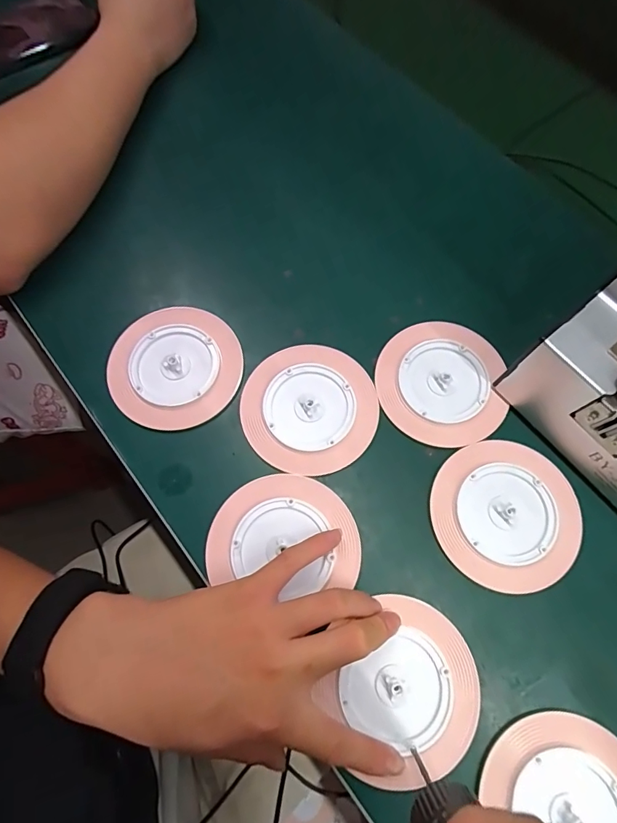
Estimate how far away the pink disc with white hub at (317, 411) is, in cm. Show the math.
Endpoints: (239, 410), (379, 410)
Actual size ≈ 10.5 cm
Size in the image = 379 - 239 = 140 px
Focal length ≈ 440 px
Depth = focal length × actual size / size in the image = 440 × 10.5 / 140 = 33.0 cm
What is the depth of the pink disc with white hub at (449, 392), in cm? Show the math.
Endpoints: (375, 369), (506, 369)
Actual size ≈ 10.1 cm
Size in the image = 506 - 375 = 131 px
Depth = focal length × actual size / size in the image = 440 × 10.1 / 131 = 33.9 cm
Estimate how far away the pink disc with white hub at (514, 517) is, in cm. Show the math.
Endpoints: (505, 440), (505, 594)
Actual size ≈ 10.7 cm
Size in the image = 594 - 440 = 154 px
Depth = focal length × actual size / size in the image = 440 × 10.7 / 154 = 30.6 cm
